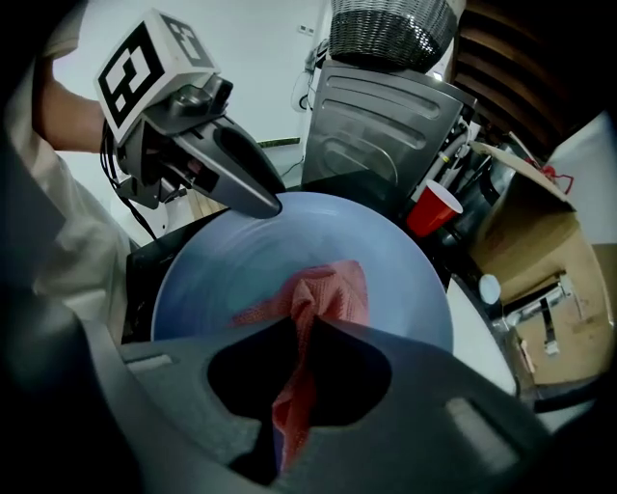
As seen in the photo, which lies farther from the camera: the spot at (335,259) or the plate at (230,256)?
spot at (335,259)
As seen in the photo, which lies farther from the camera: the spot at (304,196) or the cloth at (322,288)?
spot at (304,196)
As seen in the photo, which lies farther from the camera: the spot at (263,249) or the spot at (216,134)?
spot at (263,249)
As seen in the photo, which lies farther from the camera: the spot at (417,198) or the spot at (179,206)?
spot at (179,206)
